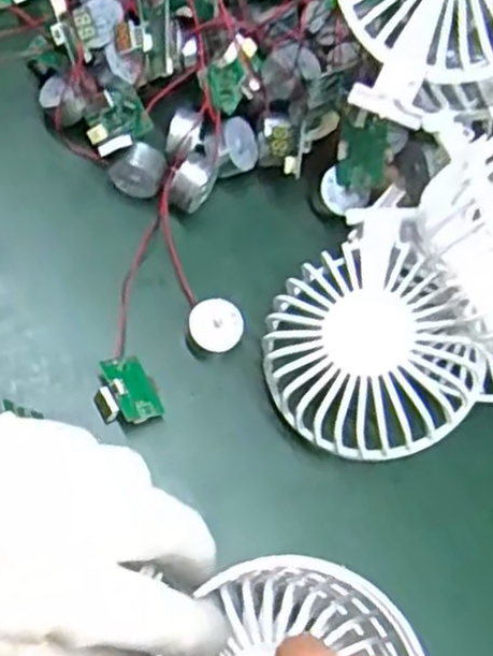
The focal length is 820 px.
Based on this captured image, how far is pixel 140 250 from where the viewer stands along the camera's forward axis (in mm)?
376

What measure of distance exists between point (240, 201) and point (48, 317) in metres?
0.106

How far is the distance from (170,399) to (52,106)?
0.144m

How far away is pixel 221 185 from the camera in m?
0.391

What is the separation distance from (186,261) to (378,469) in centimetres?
12.8

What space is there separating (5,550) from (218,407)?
0.150 m

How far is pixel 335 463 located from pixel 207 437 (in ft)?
0.183

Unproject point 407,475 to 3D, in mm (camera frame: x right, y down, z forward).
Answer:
(69, 64, 361)

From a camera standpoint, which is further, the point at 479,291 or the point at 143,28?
the point at 143,28

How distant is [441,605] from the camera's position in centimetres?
34.5

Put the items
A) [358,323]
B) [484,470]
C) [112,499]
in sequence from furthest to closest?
[484,470], [358,323], [112,499]

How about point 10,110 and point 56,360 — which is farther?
point 10,110

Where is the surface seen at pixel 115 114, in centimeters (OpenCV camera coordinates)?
(-5.7, -9.1, 36.4)

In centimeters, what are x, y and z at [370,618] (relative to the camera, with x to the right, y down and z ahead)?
(4.2, 9.9, 27.5)

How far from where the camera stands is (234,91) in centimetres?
37.3

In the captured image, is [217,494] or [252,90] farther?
[252,90]

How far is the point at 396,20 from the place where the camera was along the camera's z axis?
0.346 m

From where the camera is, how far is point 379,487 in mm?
356

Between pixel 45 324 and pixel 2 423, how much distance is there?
11.7 centimetres

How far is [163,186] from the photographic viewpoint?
0.374m

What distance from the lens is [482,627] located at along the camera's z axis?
0.347 m

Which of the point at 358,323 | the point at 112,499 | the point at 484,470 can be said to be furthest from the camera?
the point at 484,470

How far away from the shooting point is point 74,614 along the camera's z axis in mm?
210
